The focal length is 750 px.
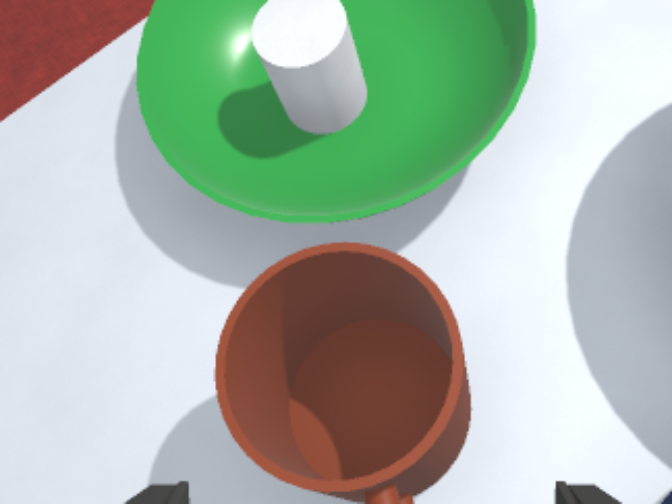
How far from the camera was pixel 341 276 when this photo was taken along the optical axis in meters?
0.25

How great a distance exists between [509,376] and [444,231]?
6.6cm

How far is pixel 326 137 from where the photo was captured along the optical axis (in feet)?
1.09

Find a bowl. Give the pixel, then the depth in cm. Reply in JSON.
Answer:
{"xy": [409, 34], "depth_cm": 34.5}

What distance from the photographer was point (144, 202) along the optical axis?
345 mm

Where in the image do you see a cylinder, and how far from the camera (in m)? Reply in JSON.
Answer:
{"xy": [310, 59], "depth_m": 0.288}

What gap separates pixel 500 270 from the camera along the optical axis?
0.985 feet

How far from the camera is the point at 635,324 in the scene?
11.11 inches

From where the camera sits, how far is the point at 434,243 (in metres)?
0.31

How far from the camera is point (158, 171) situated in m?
0.35

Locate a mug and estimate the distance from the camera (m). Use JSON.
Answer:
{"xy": [351, 390], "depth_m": 0.291}

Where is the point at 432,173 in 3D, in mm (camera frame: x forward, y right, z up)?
(298, 39, 32)

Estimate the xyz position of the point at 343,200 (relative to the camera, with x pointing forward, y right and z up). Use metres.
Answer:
(0.308, 0.003, 0.021)

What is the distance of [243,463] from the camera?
0.962 feet
